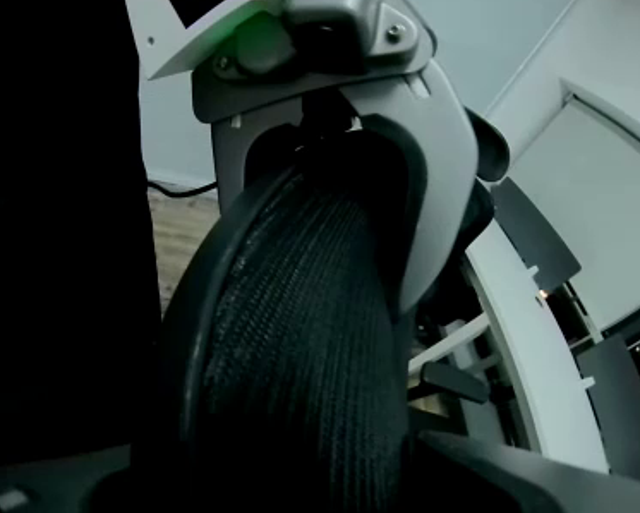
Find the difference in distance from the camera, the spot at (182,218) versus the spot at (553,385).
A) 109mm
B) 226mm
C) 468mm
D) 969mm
D
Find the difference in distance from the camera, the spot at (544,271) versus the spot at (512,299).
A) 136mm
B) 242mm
B
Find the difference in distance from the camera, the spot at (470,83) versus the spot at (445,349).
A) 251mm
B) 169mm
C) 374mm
C
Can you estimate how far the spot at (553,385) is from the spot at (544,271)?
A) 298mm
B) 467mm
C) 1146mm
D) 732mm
D
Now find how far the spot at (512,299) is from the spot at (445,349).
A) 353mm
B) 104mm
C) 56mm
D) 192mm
A
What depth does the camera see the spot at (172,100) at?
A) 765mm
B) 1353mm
B
